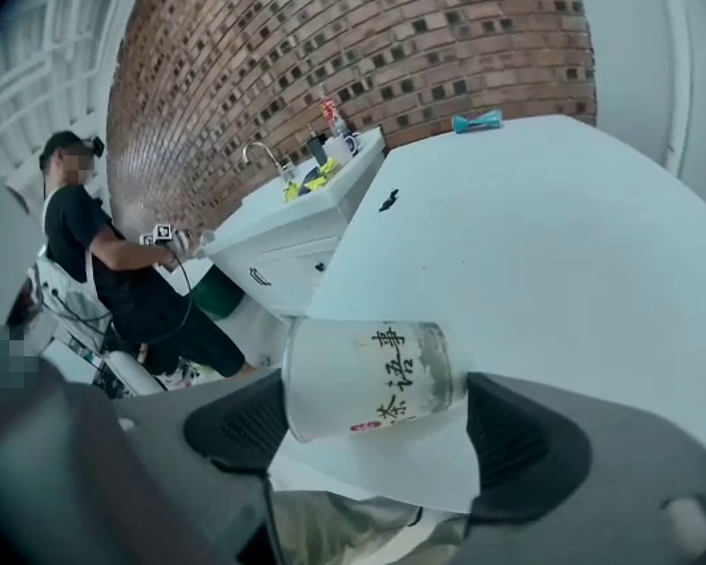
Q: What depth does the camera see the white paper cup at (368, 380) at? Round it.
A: 7 cm
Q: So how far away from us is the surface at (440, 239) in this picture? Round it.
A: 22 cm
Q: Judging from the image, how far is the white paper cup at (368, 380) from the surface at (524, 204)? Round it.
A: 27 cm
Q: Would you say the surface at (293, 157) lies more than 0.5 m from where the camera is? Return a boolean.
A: true
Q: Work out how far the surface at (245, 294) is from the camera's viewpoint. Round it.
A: 223 cm
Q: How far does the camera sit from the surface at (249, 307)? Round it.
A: 199 cm
